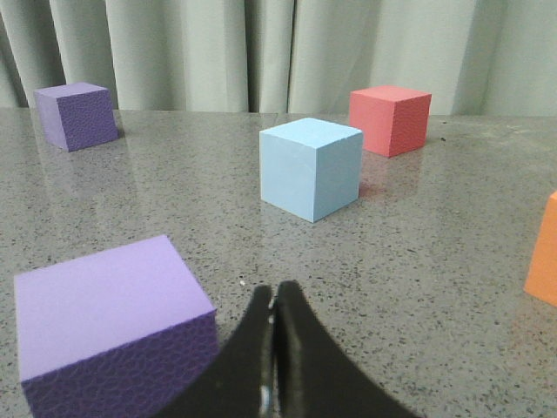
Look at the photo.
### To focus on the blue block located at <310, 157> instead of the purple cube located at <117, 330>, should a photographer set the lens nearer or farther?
farther

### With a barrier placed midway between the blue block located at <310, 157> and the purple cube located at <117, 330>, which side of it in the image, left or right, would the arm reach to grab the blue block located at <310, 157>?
right

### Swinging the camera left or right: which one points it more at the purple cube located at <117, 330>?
left

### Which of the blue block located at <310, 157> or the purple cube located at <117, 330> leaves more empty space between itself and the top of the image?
the purple cube

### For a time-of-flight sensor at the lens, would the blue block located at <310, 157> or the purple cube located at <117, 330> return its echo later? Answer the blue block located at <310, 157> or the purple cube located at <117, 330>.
the blue block

